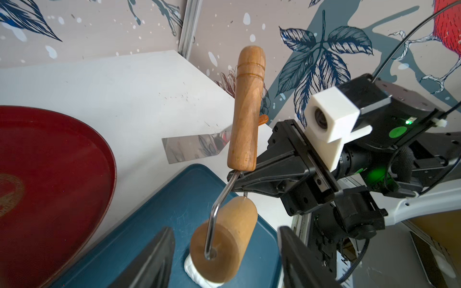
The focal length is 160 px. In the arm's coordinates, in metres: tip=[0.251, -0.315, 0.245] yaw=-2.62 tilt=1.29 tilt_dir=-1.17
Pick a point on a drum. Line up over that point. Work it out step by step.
Drum: pixel (224, 242)
Where the gripper would land: (212, 245)
Gap right in the picture ≈ 0.007 m
Gap up in the picture ≈ 0.002 m
Picture right, in the arm's axes = (cos(yaw), sin(yaw)) = (cos(-2.62), sin(-2.62)) = (-0.867, -0.498)
Picture up, in the arm's axes = (-sin(yaw), cos(yaw)) = (0.498, -0.867)
Move = gap right · picture right + gap up · picture up = 0.007 · (-0.867, -0.498) + 0.002 · (0.498, -0.867) = (-0.005, -0.005) m
Target = tip + move = (0.251, -0.315) + (-0.005, -0.005) = (0.246, -0.320) m
Length of the move = √((-0.005)² + (-0.005)²) = 0.007 m
Lined up before moving (within 0.02 m)? 0.007 < 0.02, so yes
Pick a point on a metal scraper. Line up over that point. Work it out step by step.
Metal scraper: pixel (195, 149)
Where the gripper would land: (212, 245)
Gap right in the picture ≈ 0.003 m
Gap up in the picture ≈ 0.258 m
Picture right, in the arm's axes = (cos(yaw), sin(yaw)) = (cos(-2.62), sin(-2.62)) = (-0.867, -0.498)
Picture up, in the arm's axes = (-sin(yaw), cos(yaw)) = (0.498, -0.867)
Move = gap right · picture right + gap up · picture up = 0.003 · (-0.867, -0.498) + 0.258 · (0.498, -0.867) = (0.126, -0.225) m
Target = tip + move = (0.251, -0.315) + (0.126, -0.225) = (0.377, -0.540) m
Length of the move = √(0.126² + (-0.225)²) = 0.258 m
Lined up before moving (within 0.02 m)? 0.258 ≥ 0.02, so no
